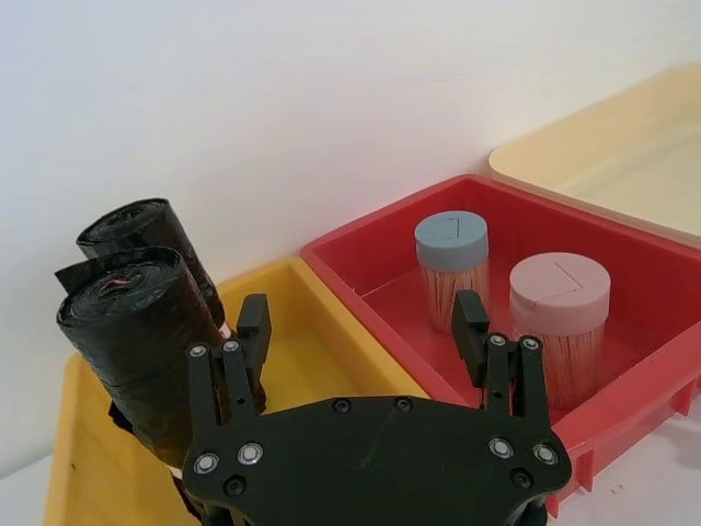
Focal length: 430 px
- Who's closer to the camera, the upright garbage bag near (133, 351) or point (45, 56)?
- the upright garbage bag near (133, 351)
- Who's closer to the camera, point (492, 308) or point (172, 359)?
- point (172, 359)
- Who's closer to the camera, point (664, 61) or point (140, 365)?
- point (140, 365)
- Who's closer to the camera, point (509, 199) or point (569, 370)?
- point (569, 370)
- Distance of the upright garbage bag near (133, 351) relative to point (664, 61) in centimetres? Roughly is fine. Spell it out.
- sixty-one centimetres
